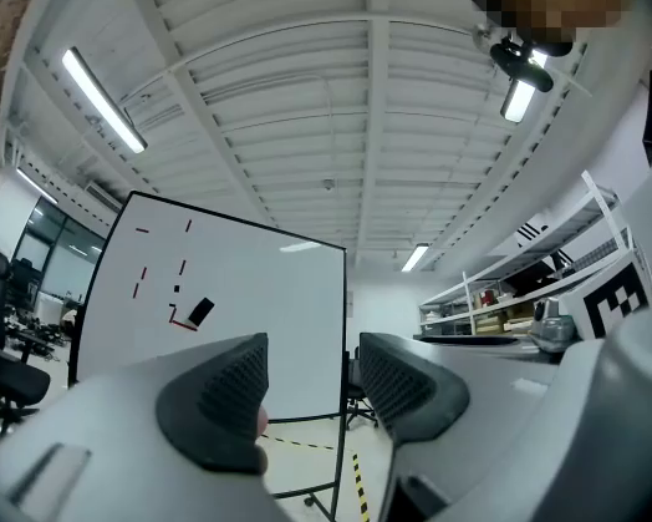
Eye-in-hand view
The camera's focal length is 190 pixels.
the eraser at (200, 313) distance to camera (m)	0.66
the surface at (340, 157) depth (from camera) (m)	1.87
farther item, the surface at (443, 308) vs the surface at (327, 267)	surface at (443, 308)
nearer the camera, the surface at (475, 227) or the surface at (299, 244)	surface at (299, 244)
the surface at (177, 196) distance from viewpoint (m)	2.39
